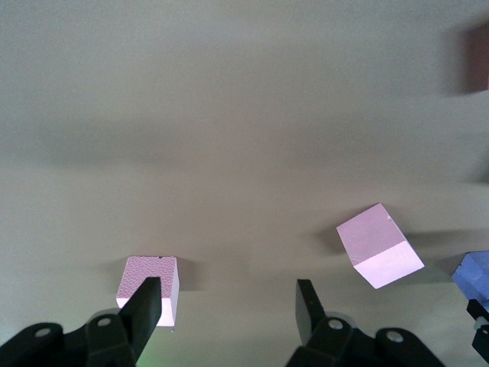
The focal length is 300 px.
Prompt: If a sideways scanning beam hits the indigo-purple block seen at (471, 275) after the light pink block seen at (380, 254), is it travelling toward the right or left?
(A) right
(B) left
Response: A

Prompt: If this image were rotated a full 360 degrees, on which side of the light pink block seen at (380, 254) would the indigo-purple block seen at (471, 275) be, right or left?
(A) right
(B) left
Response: A

